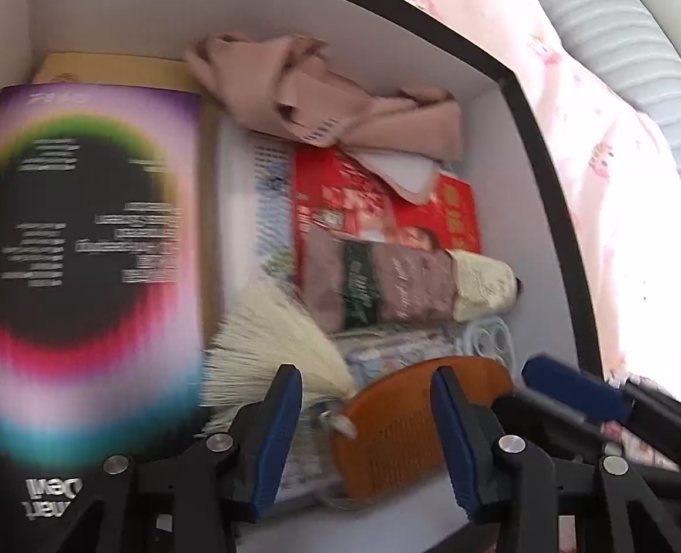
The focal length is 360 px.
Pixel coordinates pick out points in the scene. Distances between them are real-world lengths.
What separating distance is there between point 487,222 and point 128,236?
217mm

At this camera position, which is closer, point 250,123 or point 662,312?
point 250,123

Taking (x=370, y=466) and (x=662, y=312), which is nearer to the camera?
(x=370, y=466)

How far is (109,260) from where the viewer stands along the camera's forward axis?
10.8 centimetres

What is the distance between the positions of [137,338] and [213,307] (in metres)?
0.032

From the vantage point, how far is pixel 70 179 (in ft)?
0.338

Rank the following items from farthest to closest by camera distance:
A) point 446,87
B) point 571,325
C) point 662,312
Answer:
point 662,312
point 446,87
point 571,325

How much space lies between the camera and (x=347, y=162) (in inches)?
7.19

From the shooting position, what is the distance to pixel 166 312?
4.57 inches

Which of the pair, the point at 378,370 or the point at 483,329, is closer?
the point at 378,370

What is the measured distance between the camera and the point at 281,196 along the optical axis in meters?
0.159

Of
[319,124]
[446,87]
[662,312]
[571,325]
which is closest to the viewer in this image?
[319,124]

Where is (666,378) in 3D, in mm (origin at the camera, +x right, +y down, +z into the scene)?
(445, 139, 329)

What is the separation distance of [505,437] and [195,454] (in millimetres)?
77

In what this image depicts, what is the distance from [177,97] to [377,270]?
0.119 metres

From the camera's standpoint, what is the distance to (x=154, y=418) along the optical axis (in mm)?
104

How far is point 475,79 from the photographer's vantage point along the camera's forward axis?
207 mm

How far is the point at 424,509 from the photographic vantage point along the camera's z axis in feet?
0.393

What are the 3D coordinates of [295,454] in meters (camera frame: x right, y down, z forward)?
(-0.019, 0.070, 0.131)

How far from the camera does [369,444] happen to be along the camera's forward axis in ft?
0.425

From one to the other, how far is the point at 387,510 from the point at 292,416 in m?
0.065

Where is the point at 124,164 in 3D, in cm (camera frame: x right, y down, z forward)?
(-8.4, -4.3, 11.7)

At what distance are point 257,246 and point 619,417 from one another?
0.607 ft
